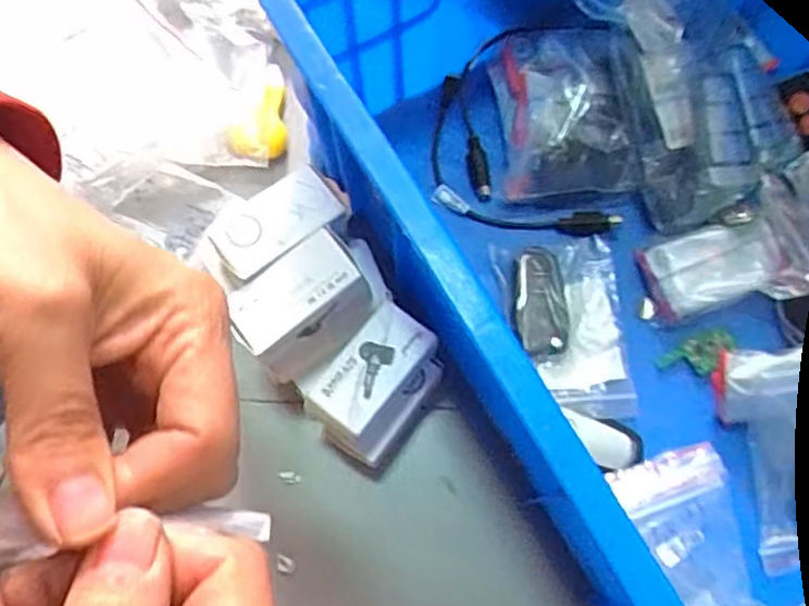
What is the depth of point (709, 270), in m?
0.422
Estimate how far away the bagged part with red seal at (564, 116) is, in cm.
45.5
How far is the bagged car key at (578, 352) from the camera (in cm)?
42.7
